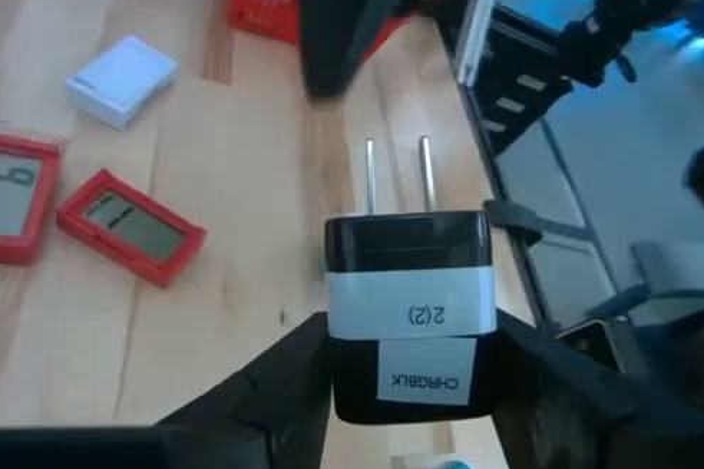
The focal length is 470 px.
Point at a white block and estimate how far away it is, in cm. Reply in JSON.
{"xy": [122, 81], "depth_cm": 27.3}
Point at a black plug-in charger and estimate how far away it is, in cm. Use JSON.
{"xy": [410, 307], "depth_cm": 8.7}
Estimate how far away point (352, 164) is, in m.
0.350
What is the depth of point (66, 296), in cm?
21.5
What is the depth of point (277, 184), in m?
0.307
